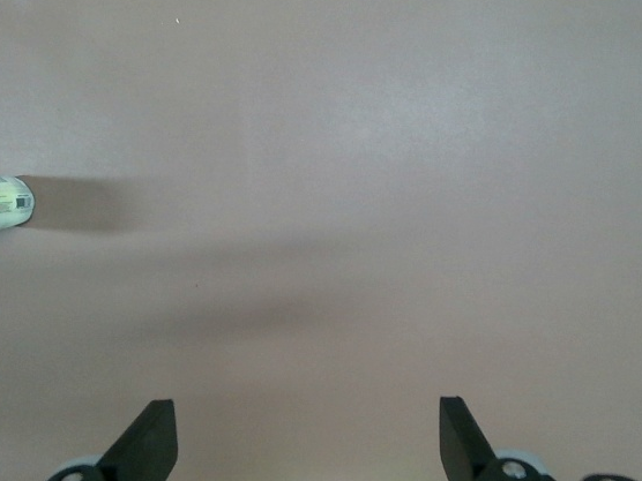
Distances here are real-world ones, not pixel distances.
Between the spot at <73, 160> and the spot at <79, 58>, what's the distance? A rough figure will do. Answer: 14 cm.
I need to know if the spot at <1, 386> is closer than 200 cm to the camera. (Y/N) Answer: Y.
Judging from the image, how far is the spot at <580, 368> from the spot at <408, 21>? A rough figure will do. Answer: 56 cm.
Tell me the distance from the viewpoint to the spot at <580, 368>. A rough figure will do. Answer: 65 cm.
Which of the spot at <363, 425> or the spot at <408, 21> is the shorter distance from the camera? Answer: The spot at <408, 21>.
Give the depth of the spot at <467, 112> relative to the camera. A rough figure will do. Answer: 60 cm.
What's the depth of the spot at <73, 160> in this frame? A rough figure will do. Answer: 65 cm.
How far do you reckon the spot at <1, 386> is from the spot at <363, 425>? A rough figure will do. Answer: 57 cm.
